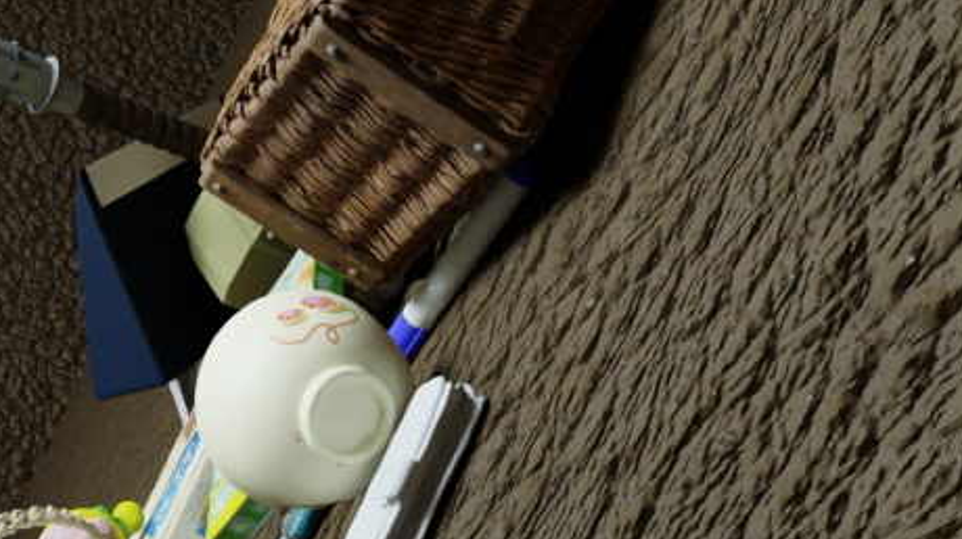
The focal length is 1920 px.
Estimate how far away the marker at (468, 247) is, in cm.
105.9
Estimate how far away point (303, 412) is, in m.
0.950
